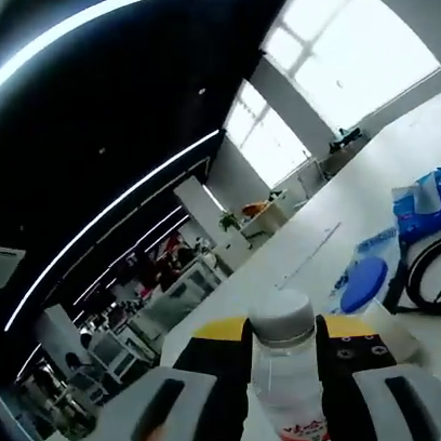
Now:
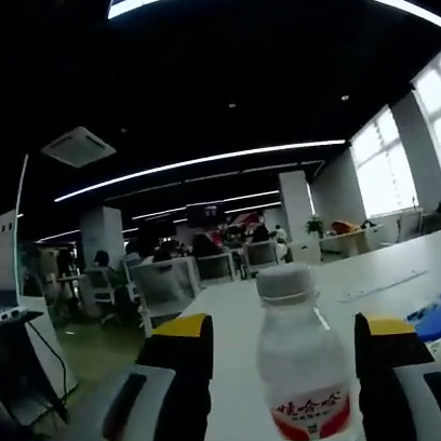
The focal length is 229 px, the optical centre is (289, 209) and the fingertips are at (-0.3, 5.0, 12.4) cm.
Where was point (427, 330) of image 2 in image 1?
[357, 294]
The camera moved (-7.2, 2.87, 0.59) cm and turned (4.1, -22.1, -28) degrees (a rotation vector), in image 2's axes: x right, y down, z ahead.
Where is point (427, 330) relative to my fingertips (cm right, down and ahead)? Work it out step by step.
In image 1: (357, 294)
Lens distortion: too large to triangulate
Estimated depth ≈ 24.9 cm
Right of the camera ≈ 19.6 cm
Down from the camera ≈ 17.1 cm
Offset = (right, down, depth) - fingertips = (19.6, 17.1, 24.9) - (-0.3, 5.0, 12.4) = (19.9, 12.1, 12.5) cm
Between the fingers? no
